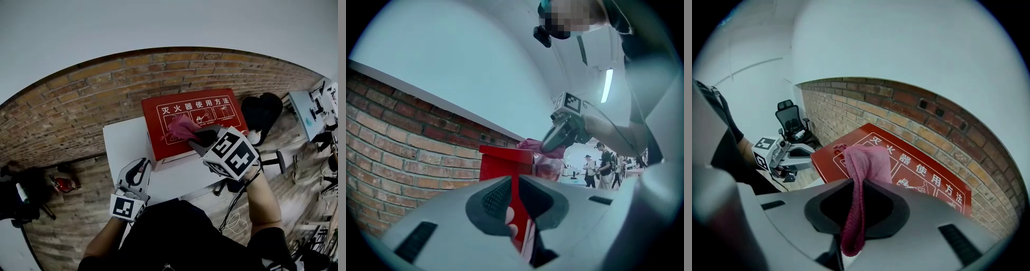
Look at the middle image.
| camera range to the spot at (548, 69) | 145cm |
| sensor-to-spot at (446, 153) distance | 32cm |
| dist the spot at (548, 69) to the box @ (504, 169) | 224cm |
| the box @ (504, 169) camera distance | 16cm |
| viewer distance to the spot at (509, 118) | 50cm |
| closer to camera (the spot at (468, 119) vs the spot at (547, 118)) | The spot at (468, 119) |
